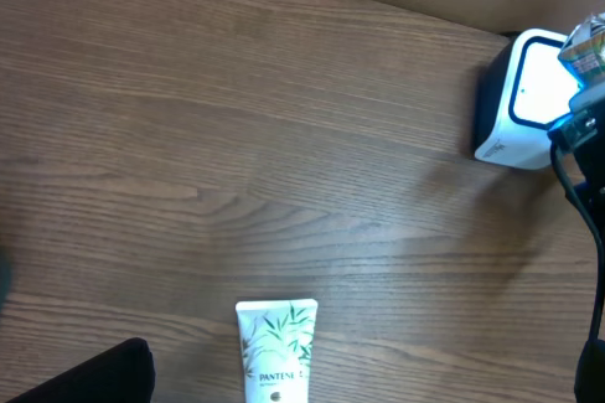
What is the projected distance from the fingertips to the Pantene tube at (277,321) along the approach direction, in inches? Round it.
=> 9 inches
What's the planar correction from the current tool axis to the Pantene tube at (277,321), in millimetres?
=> 78 millimetres left and 184 millimetres down
